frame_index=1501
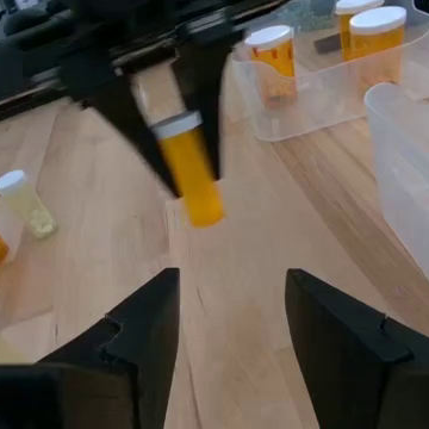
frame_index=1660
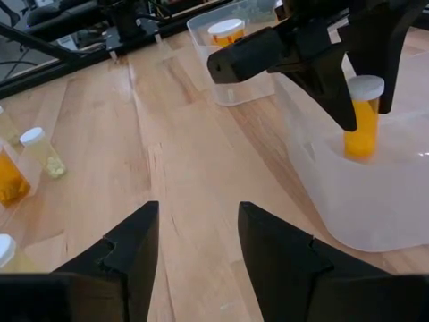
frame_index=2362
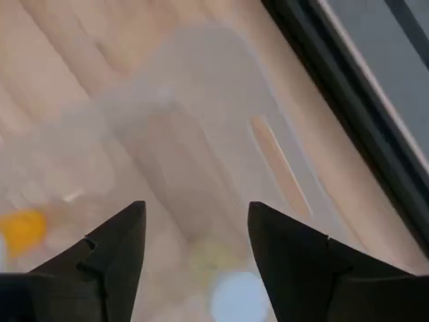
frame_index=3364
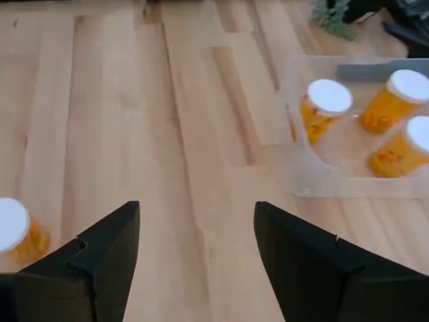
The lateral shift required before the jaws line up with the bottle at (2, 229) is 5.8 inches left.
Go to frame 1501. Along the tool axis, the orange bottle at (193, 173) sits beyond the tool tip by 4.4 inches.
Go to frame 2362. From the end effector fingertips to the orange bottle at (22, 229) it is 4.2 inches.
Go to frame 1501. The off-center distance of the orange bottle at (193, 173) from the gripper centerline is 0.6 inches left.
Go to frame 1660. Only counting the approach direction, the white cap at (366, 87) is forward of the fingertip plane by 4.5 inches.
